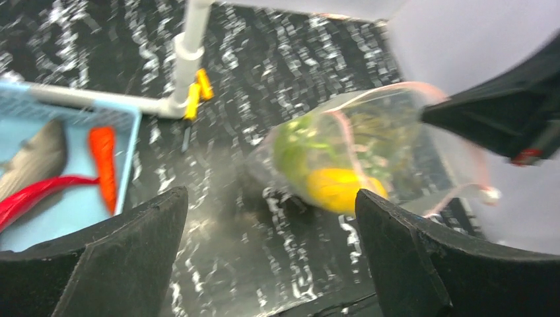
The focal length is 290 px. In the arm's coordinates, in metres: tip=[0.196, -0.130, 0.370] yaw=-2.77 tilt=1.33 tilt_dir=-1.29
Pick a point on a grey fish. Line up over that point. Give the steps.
Grey fish: pixel (37, 163)
Going straight down, the gripper lands at: (190, 261)
Gap right in the picture ≈ -0.228 m
Gap up in the picture ≈ 0.117 m
Picture right, in the arm's axes = (cos(yaw), sin(yaw)) = (cos(-2.77), sin(-2.77)) = (-0.932, -0.363)
Picture up, in the arm's axes = (-sin(yaw), cos(yaw)) = (0.363, -0.932)
Move = gap right × picture right + gap up × picture up = -0.228 × (-0.932, -0.363) + 0.117 × (0.363, -0.932) = (0.255, -0.026) m
New position = tip + move = (0.196, -0.130) + (0.255, -0.026) = (0.451, -0.156) m
Distance to move = √(0.255² + (-0.026)²) = 0.256 m
Lined up before moving (within 0.02 m)? 0.256 ≥ 0.02, so no
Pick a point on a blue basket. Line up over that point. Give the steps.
Blue basket: pixel (78, 211)
Going straight down, the gripper lands at: (190, 261)
Gap right in the picture ≈ -0.171 m
Gap up in the picture ≈ 0.062 m
Picture right, in the arm's axes = (cos(yaw), sin(yaw)) = (cos(-2.77), sin(-2.77)) = (-0.932, -0.363)
Picture up, in the arm's axes = (-sin(yaw), cos(yaw)) = (0.363, -0.932)
Move = gap right × picture right + gap up × picture up = -0.171 × (-0.932, -0.363) + 0.062 × (0.363, -0.932) = (0.182, 0.004) m
New position = tip + move = (0.196, -0.130) + (0.182, 0.004) = (0.378, -0.126) m
Distance to move = √(0.182² + 0.004²) = 0.182 m
Lined up before moving (within 0.02 m)? 0.182 ≥ 0.02, so no
